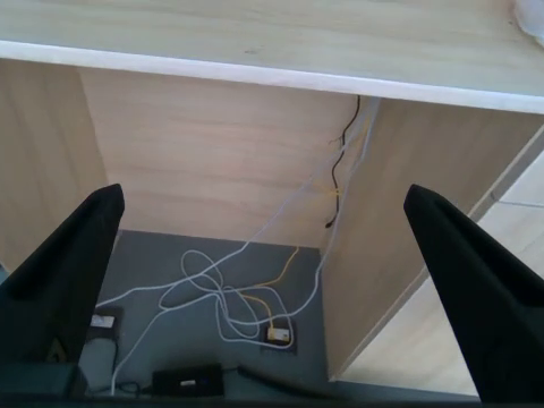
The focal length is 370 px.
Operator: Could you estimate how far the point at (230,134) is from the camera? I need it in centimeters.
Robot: ~102.9 centimetres
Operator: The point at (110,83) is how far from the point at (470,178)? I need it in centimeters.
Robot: ~79.7 centimetres
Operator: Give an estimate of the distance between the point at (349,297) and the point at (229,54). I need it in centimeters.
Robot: ~80.0 centimetres
